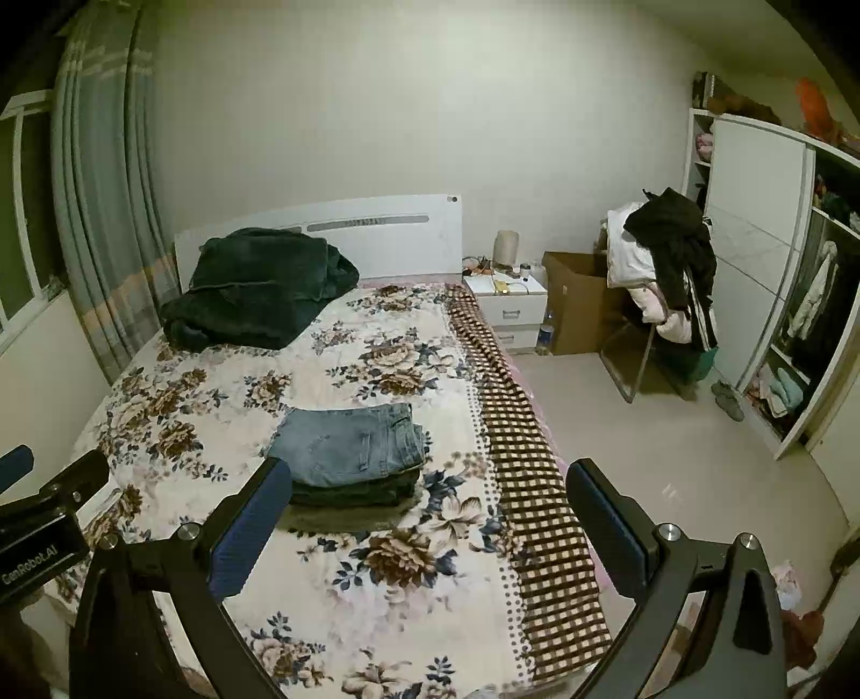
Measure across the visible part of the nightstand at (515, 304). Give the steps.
Actual size ~ 50.5 cm
Edges: (497, 272), (536, 340)
Apparent size = sqrt((536 - 497)**2 + (340 - 272)**2) = 78 px
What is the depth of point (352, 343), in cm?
134.6
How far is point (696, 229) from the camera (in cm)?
121.9
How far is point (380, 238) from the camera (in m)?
1.837
